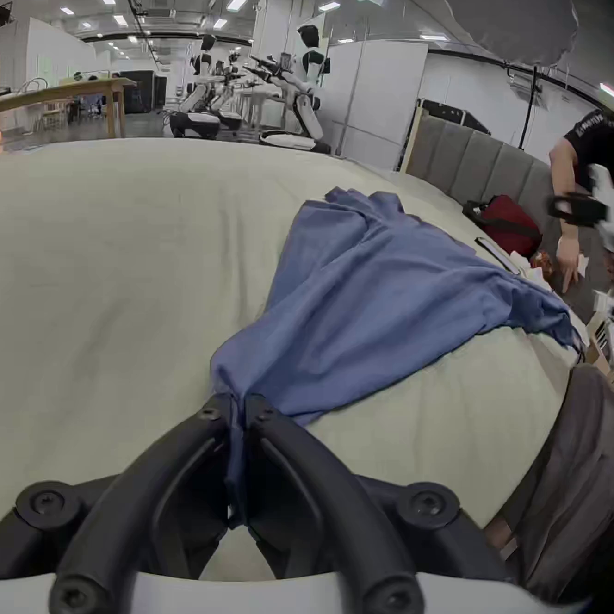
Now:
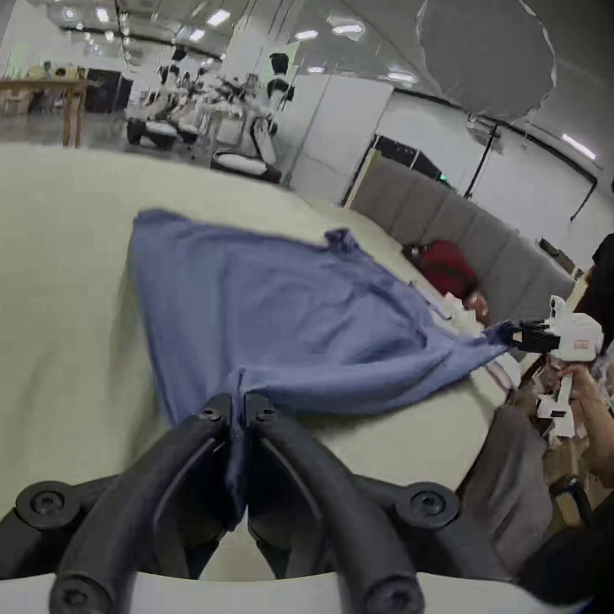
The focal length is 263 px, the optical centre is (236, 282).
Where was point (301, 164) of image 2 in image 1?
[349, 137]
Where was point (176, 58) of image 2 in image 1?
[205, 48]
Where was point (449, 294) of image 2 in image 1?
[514, 252]
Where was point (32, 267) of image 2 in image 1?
[102, 233]
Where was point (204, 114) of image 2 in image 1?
[244, 99]
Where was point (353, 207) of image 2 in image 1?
[408, 171]
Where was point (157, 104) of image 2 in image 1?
[195, 94]
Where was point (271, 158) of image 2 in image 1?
[319, 133]
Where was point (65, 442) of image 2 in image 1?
[144, 384]
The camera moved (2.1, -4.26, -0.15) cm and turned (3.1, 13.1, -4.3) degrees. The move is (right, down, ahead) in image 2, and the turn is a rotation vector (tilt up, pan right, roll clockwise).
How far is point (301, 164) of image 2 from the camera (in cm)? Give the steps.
Match in image 1: (349, 137)
Lens distortion: too large to triangulate
Depth by eye ≈ 321.2 cm
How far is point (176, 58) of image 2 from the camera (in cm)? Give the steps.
Match in image 1: (205, 48)
Lens distortion: too large to triangulate
Depth by eye ≈ 262.9 cm
